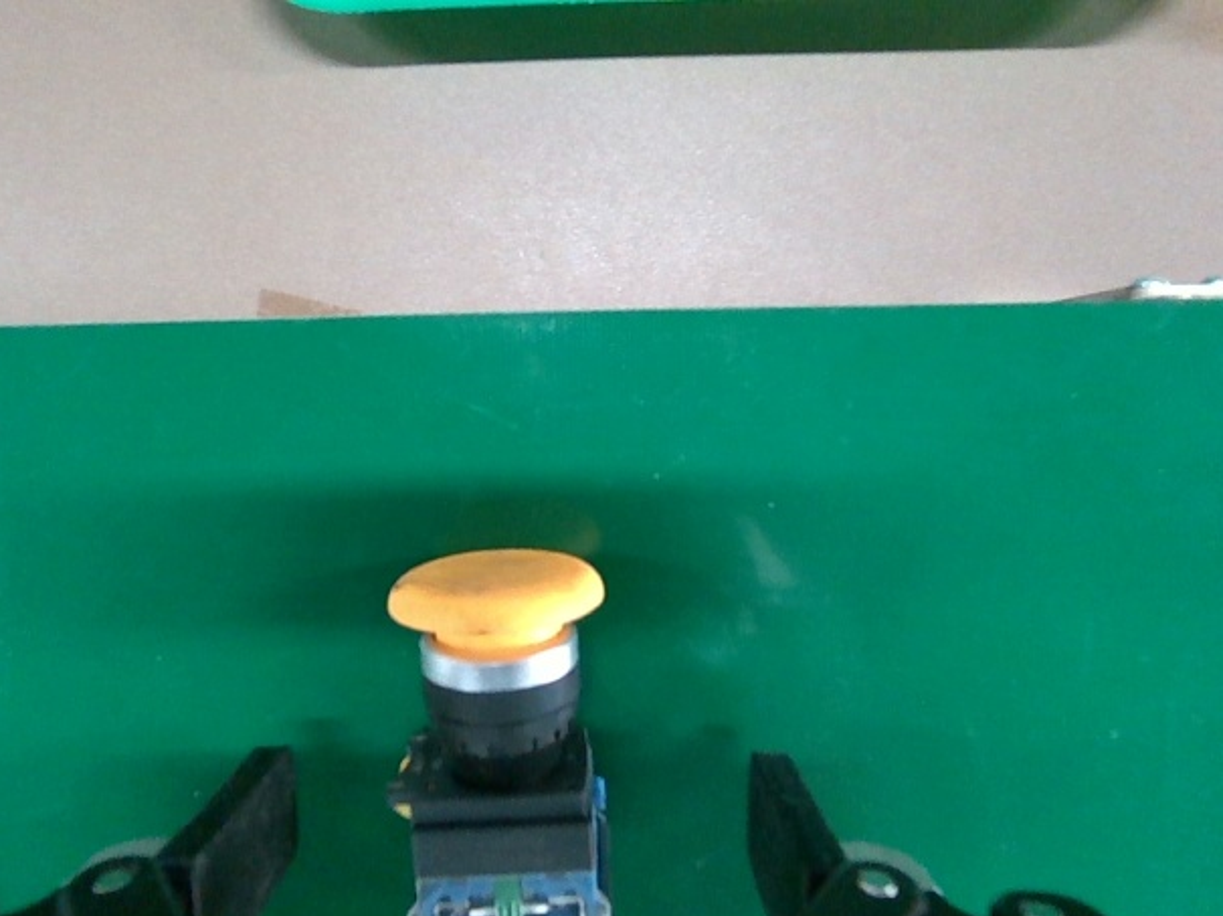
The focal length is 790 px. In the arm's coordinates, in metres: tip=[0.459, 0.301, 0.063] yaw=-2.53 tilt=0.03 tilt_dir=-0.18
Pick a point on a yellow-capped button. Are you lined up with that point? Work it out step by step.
Yellow-capped button: pixel (498, 698)
Spot straight below the gripper: (530, 773)
Error right in the image ≈ -0.002 m
Error up in the image ≈ 0.026 m
Image right, in the arm's axes = (cos(yaw), sin(yaw)) = (cos(-2.53), sin(-2.53)) = (-0.819, -0.574)
Image up, in the arm's axes = (-sin(yaw), cos(yaw)) = (0.574, -0.819)
Move = error right × image right + error up × image up = -0.002 × (-0.819, -0.574) + 0.026 × (0.574, -0.819) = (0.017, -0.020) m
New position = tip + move = (0.459, 0.301) + (0.017, -0.020) = (0.476, 0.281) m
Length of the move = √(0.017² + (-0.020)²) = 0.026 m
Lined up (within 0.02 m)? 0.026 ≥ 0.02, so no
